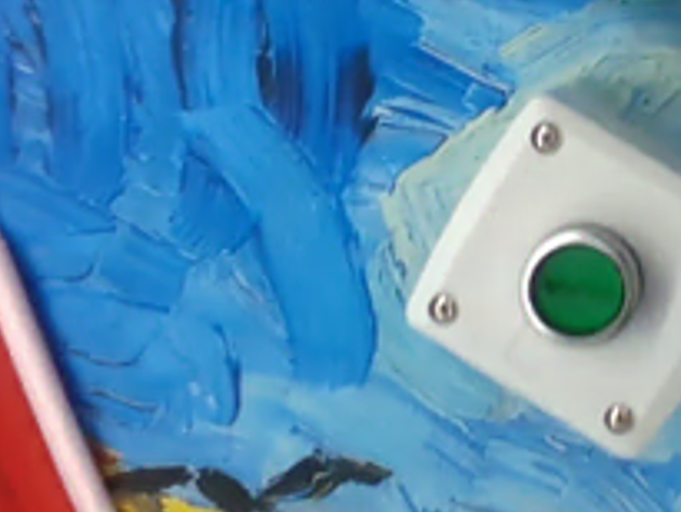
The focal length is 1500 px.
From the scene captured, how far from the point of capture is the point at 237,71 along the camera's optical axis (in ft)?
1.48

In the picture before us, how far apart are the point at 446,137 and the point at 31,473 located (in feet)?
0.55

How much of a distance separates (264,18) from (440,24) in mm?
53

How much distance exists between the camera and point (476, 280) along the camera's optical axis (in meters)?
0.37

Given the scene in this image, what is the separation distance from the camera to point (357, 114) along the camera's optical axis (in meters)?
0.44

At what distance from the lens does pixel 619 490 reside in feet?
1.44

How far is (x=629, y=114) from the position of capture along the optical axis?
41.7 cm

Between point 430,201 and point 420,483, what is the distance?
0.09 meters

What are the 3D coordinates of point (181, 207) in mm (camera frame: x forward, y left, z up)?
(463, 47, 15)

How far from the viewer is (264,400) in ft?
1.53

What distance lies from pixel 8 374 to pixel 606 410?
0.20 m

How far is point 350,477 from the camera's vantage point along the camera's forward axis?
462mm

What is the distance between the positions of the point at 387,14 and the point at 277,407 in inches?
4.88

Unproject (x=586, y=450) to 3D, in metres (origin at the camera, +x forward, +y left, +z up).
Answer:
(0.439, -0.072, -0.057)

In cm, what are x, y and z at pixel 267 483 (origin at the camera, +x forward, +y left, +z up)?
(47.0, 2.2, -6.9)

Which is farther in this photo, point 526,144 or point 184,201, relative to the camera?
point 184,201

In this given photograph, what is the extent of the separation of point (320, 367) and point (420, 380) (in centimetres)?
3.1

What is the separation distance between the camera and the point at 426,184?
0.44m

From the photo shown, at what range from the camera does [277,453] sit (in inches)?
18.42

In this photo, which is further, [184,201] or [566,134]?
[184,201]

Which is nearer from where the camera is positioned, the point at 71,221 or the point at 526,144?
the point at 526,144
